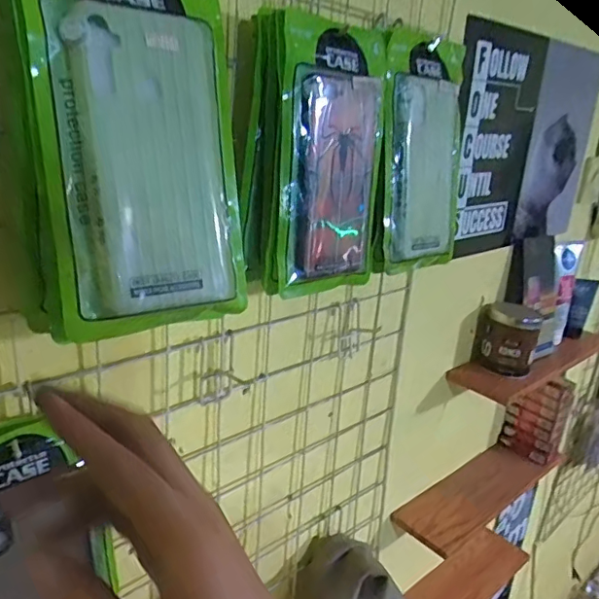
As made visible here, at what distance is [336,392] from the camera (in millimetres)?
650

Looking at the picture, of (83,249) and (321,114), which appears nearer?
(83,249)

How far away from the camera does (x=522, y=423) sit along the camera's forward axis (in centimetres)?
101.6

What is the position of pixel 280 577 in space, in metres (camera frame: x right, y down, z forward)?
(-0.024, 0.347, 0.684)

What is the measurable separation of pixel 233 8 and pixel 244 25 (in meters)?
0.015

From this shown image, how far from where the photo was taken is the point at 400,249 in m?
0.508

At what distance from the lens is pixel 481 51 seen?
638mm

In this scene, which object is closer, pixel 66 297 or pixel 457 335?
pixel 66 297

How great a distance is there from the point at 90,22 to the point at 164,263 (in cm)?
12.9

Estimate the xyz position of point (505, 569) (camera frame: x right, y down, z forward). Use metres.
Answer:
(0.389, 0.510, 1.036)

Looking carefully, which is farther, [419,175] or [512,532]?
[512,532]

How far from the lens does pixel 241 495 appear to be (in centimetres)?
59.2

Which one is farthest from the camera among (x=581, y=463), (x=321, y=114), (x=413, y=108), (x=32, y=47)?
(x=581, y=463)

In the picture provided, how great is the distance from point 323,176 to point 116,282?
7.82 inches

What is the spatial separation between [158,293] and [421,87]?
32.1 cm

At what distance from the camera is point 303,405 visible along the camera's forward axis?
61.3cm

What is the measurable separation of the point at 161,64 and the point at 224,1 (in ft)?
0.467

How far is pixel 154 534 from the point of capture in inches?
8.49

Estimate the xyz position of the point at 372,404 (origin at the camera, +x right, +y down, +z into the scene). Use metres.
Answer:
(0.096, 0.136, 0.715)

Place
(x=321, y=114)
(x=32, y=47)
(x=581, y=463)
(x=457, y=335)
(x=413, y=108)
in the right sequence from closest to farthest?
(x=32, y=47), (x=321, y=114), (x=413, y=108), (x=457, y=335), (x=581, y=463)

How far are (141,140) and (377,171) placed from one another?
23.7 centimetres

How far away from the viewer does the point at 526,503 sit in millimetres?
1290

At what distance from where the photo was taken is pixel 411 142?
0.488 m
